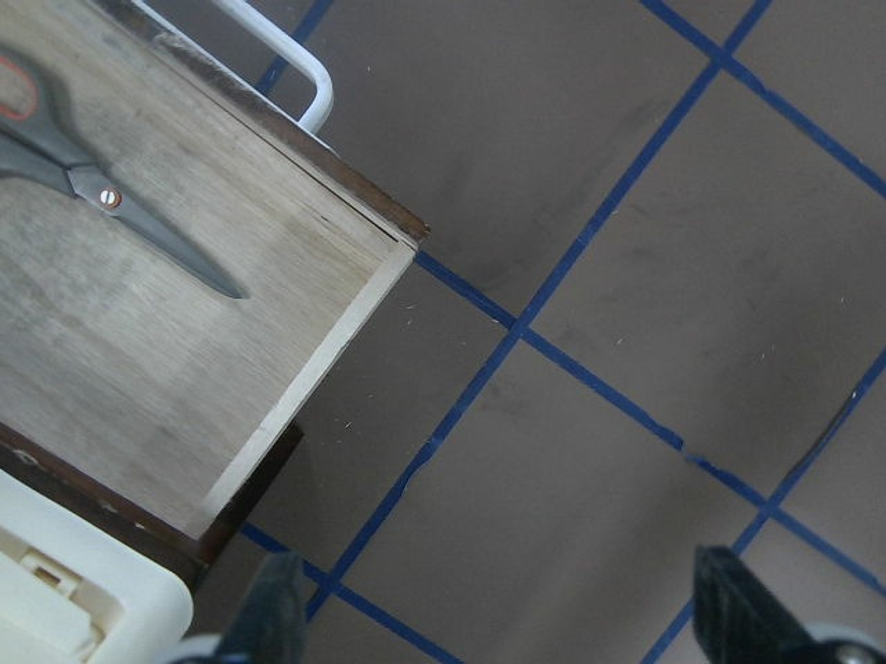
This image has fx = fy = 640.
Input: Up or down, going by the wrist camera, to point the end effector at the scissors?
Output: up
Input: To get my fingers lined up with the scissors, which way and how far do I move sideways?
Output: left by 222 mm
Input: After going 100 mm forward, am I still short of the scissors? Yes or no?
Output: yes
